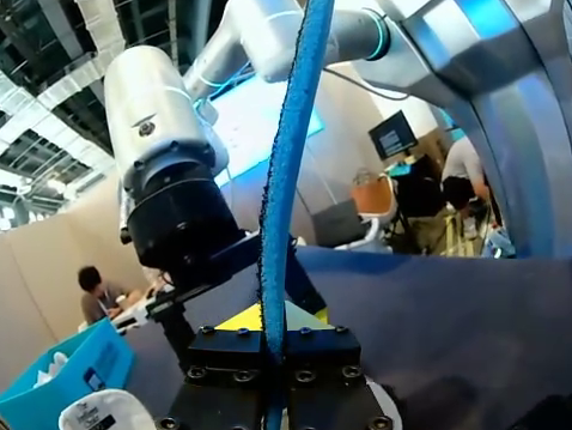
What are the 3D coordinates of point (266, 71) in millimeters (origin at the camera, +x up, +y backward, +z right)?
(221, -345, -29)

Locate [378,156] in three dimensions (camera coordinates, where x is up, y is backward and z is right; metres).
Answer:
(0.640, -2.619, 1.030)

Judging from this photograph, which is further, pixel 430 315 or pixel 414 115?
pixel 414 115

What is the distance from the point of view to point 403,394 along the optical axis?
0.586ft

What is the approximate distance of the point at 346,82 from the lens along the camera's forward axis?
8.516ft

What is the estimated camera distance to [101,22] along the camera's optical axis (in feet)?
6.503

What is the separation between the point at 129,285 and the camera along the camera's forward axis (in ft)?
6.726

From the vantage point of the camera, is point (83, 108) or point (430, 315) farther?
point (83, 108)

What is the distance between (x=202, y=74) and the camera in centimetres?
44.3

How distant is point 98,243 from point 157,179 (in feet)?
8.374

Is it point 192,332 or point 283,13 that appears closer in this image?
point 192,332

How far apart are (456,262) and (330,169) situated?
2054 mm

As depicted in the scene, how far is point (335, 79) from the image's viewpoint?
8.280 feet

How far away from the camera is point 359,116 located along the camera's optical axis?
8.459 feet

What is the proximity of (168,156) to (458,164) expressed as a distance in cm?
194.2

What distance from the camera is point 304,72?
62 mm

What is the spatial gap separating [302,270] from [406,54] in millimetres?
490

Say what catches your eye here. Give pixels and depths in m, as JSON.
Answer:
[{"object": "insole", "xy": [288, 152], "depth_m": 0.067}]
